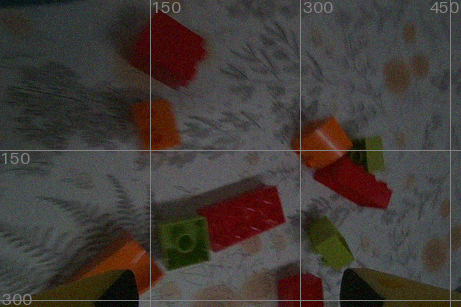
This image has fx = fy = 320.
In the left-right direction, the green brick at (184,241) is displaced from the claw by 1.4 inches to the left.
